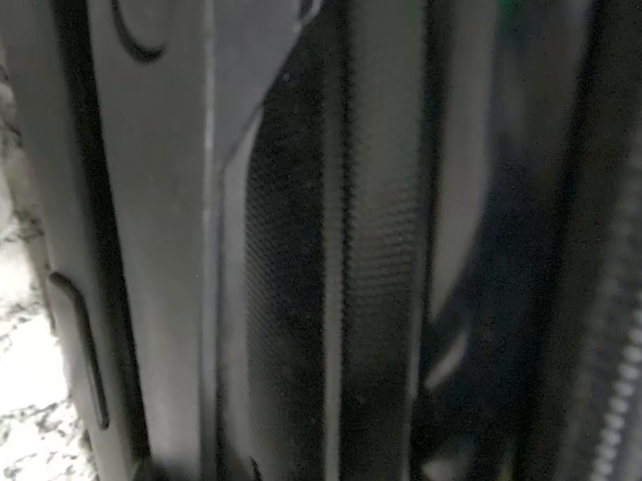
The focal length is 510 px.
the spot at 18,286 camera range: 5 in
lens-to-spot at 42,268 distance: 5 in
distance between the spot at 18,197 and the spot at 18,286: 1 in
distance camera to the spot at 50,311: 5 in
the spot at 18,197 observed depth: 4 in
